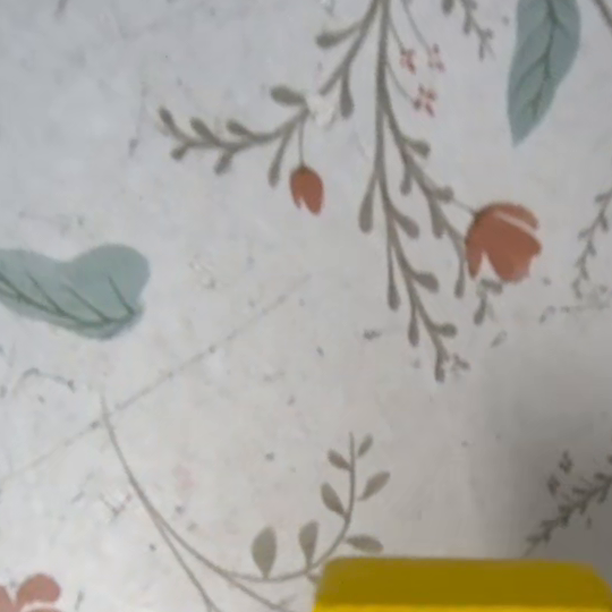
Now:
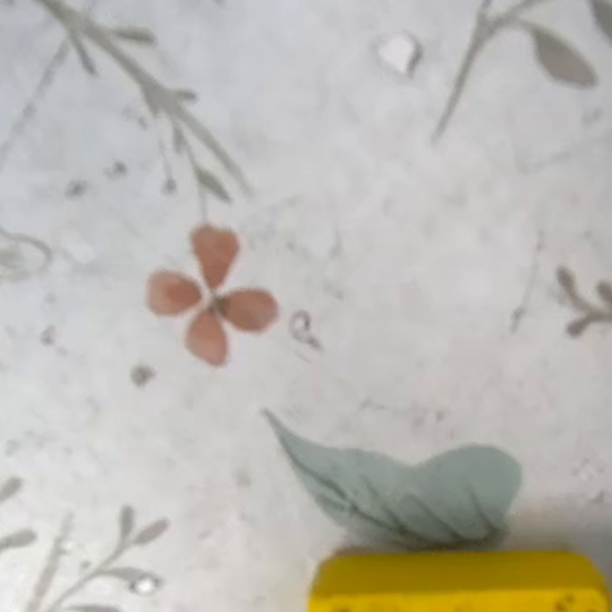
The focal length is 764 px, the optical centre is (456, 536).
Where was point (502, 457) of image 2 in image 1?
[133, 253]
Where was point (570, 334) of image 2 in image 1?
[174, 158]
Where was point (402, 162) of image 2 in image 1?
[33, 32]
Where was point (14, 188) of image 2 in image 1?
out of view
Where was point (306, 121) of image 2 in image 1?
out of view
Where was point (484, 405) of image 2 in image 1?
[113, 213]
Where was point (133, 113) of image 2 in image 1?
out of view
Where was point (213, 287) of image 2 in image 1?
out of view
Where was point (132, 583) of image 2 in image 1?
out of view
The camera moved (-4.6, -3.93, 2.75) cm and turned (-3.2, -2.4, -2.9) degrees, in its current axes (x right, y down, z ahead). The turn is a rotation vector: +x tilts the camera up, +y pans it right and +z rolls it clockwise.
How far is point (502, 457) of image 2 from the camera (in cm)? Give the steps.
Match in image 1: (133, 253)
Lens distortion: small, but non-square pixels can throw off triangulation
Depth by eye ~ 8.4 cm
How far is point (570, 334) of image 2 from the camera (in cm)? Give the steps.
Match in image 1: (174, 158)
Lens distortion: small, but non-square pixels can throw off triangulation
Depth by eye ~ 8.2 cm
